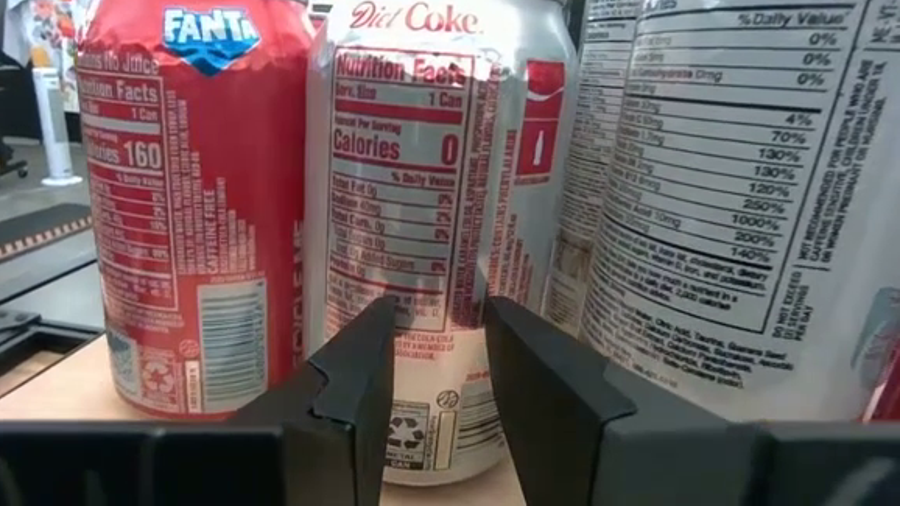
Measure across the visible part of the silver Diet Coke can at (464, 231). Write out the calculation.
Real span ≈ 5.9 cm
Edge pixels: (305, 219), (553, 238)
Span in pixels = √((553 − 305)² + (238 − 219)²) = 249 px
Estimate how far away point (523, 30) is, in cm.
10.2
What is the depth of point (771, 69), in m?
0.079
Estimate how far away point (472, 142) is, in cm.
10.1
